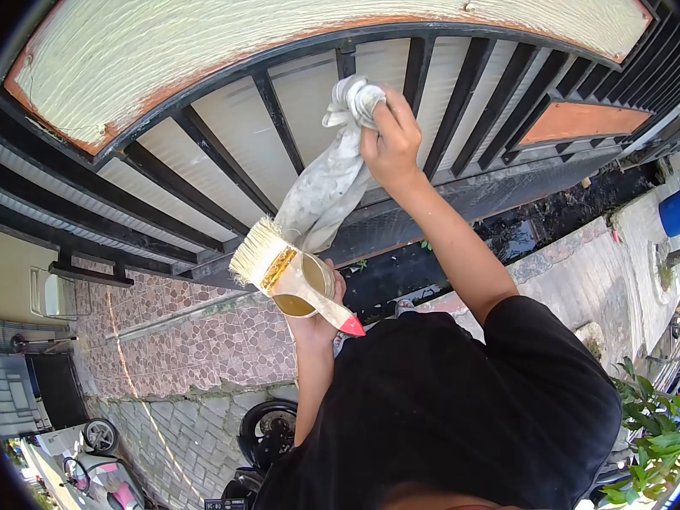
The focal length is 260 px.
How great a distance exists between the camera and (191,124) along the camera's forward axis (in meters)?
0.254

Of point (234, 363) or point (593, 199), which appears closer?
point (234, 363)

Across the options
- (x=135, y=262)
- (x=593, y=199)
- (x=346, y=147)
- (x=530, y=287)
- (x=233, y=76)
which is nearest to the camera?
(x=233, y=76)

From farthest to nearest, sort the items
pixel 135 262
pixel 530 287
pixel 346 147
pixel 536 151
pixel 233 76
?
pixel 530 287
pixel 536 151
pixel 135 262
pixel 346 147
pixel 233 76

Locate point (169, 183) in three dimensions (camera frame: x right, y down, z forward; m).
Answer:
(-0.268, -0.110, 0.335)

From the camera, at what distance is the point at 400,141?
27.2cm

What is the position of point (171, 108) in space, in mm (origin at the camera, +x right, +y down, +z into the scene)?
(-184, -157, 206)

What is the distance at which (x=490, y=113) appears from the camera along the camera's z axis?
405 mm

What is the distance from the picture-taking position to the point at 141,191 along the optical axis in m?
0.366

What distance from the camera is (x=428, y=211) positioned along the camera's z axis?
34.4 cm

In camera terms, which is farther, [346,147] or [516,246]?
[516,246]

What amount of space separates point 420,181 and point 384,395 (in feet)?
0.925

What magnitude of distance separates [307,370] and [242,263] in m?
0.215

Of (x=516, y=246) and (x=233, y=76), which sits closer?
(x=233, y=76)

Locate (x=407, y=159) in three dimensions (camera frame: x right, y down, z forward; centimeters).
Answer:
(8.1, -11.7, 29.6)

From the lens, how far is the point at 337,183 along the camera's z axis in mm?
389

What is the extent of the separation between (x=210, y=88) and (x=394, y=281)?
66.37 inches

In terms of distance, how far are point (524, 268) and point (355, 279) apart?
1171 millimetres

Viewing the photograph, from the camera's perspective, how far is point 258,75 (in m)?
0.218

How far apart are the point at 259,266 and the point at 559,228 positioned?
2.383 metres

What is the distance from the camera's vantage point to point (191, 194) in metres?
0.404

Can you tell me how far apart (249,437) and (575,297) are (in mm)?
2281

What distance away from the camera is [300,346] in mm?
411
